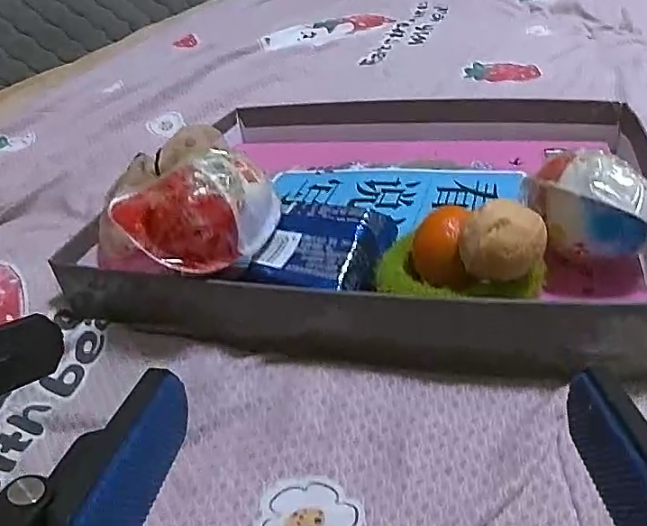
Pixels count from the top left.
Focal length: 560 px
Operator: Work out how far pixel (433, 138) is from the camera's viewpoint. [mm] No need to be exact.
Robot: 384 millimeters.
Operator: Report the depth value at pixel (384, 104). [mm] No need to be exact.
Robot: 394 millimeters.
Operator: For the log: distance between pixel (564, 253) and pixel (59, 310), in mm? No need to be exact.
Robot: 258 millimeters.
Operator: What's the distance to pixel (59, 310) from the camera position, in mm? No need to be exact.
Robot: 280 millimeters.
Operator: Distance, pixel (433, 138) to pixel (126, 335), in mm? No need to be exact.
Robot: 249 millimeters.
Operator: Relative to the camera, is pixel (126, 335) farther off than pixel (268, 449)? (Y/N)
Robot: Y.
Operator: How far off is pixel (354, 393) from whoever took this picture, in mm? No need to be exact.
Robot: 209 millimeters.
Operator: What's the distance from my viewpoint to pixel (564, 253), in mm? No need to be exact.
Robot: 224 millimeters.
